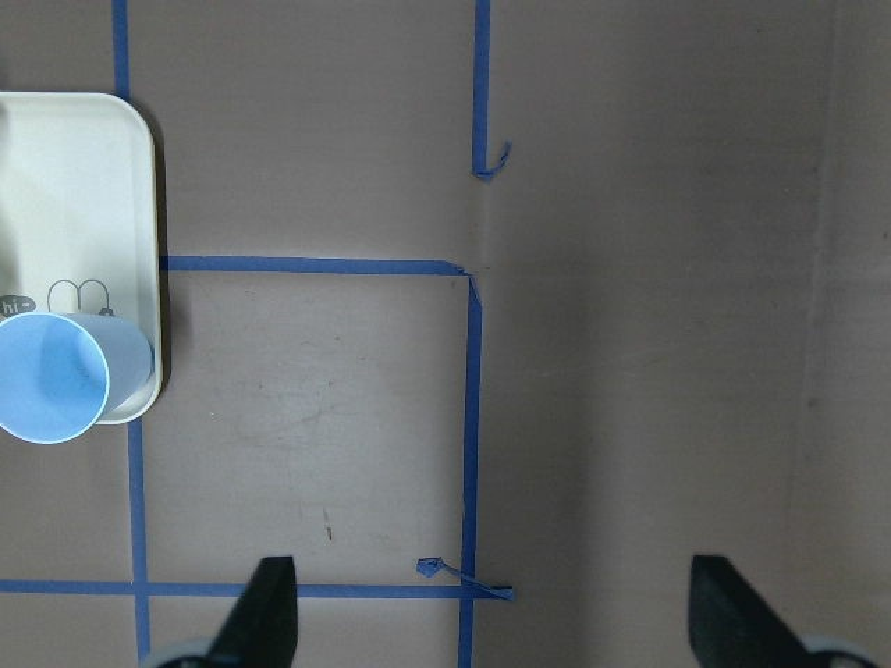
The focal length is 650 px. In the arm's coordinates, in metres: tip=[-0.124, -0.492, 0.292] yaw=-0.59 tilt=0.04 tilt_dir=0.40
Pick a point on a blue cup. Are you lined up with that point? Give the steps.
Blue cup: at (70, 368)
Going straight down, the gripper lands at: (460, 385)
Gap right in the image ≈ -0.268 m
Gap up in the image ≈ 0.021 m
Image right, in the arm's axes = (cos(yaw), sin(yaw)) = (cos(-0.59), sin(-0.59)) = (0.831, -0.556)
Image up, in the arm's axes = (-sin(yaw), cos(yaw)) = (0.556, 0.831)
Move = gap right · image right + gap up · image up = -0.268 · (0.831, -0.556) + 0.021 · (0.556, 0.831) = (-0.211, 0.166) m
Goal = tip + move = (-0.124, -0.492) + (-0.211, 0.166) = (-0.335, -0.326) m
Distance to move = √((-0.211)² + 0.166²) = 0.268 m
Lined up (within 0.02 m)? 0.268 ≥ 0.02, so no
